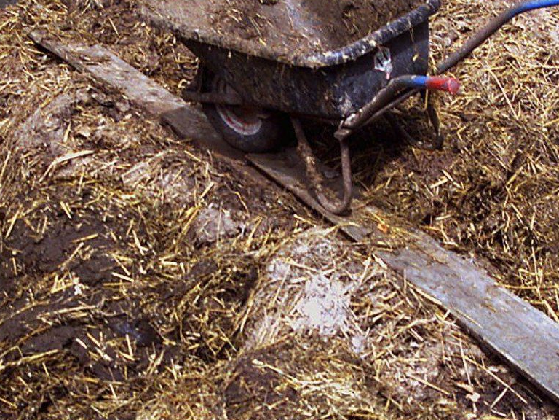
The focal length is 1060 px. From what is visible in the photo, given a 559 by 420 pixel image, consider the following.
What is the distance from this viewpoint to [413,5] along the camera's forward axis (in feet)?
14.5

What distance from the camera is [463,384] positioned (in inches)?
134

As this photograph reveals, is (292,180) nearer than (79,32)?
Yes

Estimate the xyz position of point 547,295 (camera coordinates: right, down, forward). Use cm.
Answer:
(99, 31, 390)

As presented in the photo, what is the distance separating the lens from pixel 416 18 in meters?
4.13

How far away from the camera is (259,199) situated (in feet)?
13.6

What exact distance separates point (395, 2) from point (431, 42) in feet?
1.81

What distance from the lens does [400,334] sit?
351 centimetres

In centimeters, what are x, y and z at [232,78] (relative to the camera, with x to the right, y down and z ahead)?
(-19, -54, 435)

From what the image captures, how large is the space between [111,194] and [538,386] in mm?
1761

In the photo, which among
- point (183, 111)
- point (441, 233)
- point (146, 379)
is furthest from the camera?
point (183, 111)

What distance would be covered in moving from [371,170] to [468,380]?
1.22 meters

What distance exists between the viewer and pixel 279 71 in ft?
13.5

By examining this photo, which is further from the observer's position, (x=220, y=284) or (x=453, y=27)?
(x=453, y=27)

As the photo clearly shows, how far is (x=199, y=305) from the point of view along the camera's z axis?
12.1 feet

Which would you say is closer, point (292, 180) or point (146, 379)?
point (146, 379)

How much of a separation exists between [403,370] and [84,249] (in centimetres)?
124

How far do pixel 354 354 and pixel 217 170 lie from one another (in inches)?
46.3

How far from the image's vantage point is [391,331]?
11.5 ft

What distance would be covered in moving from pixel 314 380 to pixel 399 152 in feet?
4.73

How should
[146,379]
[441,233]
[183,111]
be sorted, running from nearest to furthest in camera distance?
[146,379], [441,233], [183,111]

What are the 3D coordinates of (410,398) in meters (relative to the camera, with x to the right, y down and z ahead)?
(0.41, 0.60, 3.35)

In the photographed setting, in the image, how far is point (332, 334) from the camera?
11.5 ft
